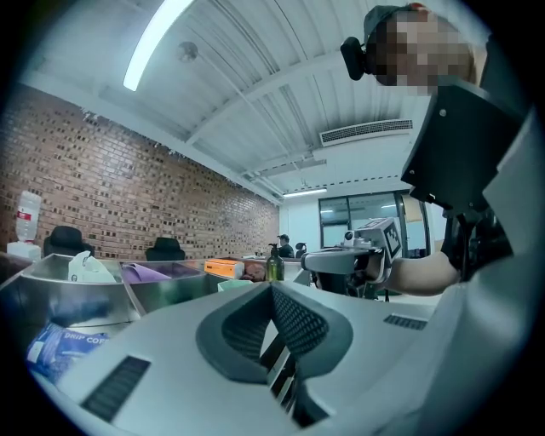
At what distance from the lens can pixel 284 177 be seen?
3.785m

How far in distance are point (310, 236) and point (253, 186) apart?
264.0cm

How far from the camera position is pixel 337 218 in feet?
14.293

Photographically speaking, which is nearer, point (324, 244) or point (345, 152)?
point (345, 152)

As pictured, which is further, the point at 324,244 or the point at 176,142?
the point at 324,244

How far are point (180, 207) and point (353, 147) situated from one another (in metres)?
3.256

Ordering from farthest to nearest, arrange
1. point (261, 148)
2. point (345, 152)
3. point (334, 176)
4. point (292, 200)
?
1. point (292, 200)
2. point (334, 176)
3. point (261, 148)
4. point (345, 152)

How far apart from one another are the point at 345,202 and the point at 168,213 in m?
5.092

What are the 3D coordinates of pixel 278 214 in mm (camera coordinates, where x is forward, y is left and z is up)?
(5025, -150, 19)

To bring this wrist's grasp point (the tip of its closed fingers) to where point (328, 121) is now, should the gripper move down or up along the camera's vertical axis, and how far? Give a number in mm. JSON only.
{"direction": "up", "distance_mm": 1688}

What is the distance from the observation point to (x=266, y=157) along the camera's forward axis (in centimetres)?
295.7

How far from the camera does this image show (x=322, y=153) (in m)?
2.213

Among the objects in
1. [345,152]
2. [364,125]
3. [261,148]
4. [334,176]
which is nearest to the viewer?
[364,125]

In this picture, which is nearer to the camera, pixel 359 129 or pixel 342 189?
pixel 359 129

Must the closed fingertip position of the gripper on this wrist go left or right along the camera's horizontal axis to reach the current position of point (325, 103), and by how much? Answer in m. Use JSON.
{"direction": "right", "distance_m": 0.784}

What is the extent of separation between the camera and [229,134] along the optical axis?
218.6cm

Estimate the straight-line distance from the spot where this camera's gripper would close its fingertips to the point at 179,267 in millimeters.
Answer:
560

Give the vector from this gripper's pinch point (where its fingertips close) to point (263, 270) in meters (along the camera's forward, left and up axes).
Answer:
(0.513, 0.063, -0.233)

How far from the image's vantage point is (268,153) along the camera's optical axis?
279.0 cm

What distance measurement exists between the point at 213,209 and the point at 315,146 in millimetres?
2465

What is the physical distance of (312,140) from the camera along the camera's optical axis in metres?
2.327

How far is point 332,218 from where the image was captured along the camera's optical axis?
4.425 metres

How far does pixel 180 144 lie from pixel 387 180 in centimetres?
587.8

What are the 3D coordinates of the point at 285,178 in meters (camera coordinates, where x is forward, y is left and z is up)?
(3.847, -0.353, 1.121)

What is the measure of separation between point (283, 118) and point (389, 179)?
406.5 cm

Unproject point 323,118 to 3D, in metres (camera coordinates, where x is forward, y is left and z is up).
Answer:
(1.811, -0.838, 1.647)

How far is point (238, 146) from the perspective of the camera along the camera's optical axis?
99.97 inches
